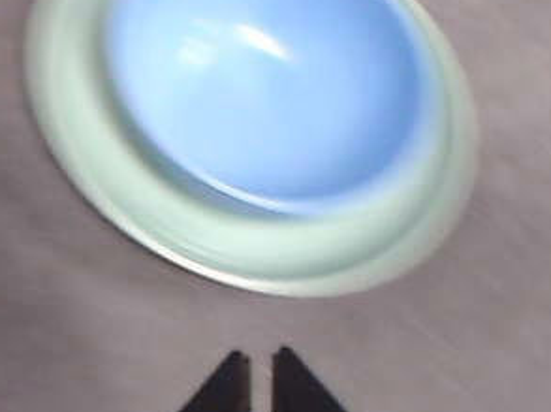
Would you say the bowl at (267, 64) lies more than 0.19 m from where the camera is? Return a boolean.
true

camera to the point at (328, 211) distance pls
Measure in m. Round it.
It's 0.37 m away.

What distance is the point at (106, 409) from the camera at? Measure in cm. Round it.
It's about 33 cm away.

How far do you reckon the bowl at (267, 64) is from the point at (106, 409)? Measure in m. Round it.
0.18 m or so.

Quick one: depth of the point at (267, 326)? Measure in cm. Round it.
About 37 cm.

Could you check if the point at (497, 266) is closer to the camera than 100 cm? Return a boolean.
true

